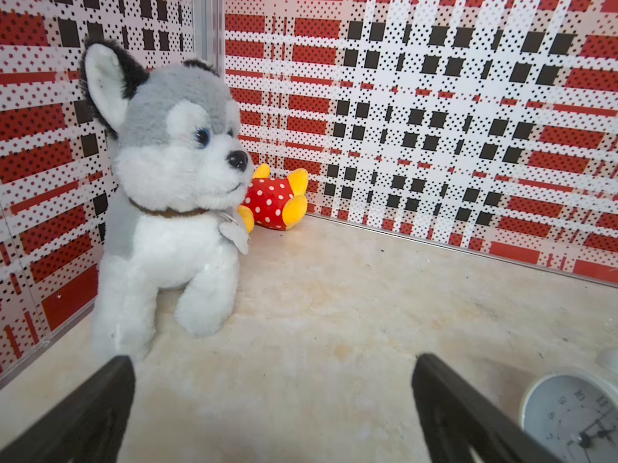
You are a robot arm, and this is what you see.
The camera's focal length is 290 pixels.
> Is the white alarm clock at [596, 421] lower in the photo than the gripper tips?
Yes.
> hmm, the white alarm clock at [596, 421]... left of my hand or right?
From what I can see, right.
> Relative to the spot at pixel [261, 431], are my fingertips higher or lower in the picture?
The fingertips are higher in the picture.
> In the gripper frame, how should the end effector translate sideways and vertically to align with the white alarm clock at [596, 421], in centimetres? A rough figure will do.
It's 19 cm to the right and 10 cm down.
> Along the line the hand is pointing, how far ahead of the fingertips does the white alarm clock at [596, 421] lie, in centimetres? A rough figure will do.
4 cm ahead.
